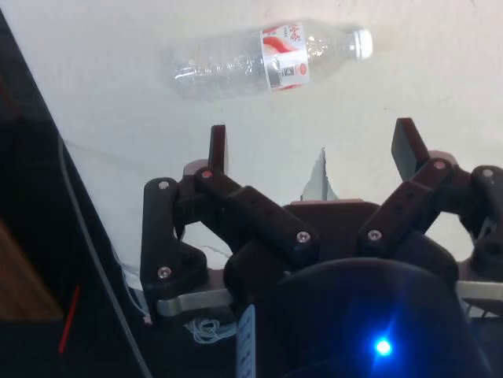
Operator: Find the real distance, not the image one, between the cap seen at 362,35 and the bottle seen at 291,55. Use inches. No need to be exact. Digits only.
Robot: 4
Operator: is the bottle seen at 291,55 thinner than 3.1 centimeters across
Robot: no
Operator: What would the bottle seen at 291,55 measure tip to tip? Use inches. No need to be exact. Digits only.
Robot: 10
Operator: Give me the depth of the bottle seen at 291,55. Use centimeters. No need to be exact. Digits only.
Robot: 52
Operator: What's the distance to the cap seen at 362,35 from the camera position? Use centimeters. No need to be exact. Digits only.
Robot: 56
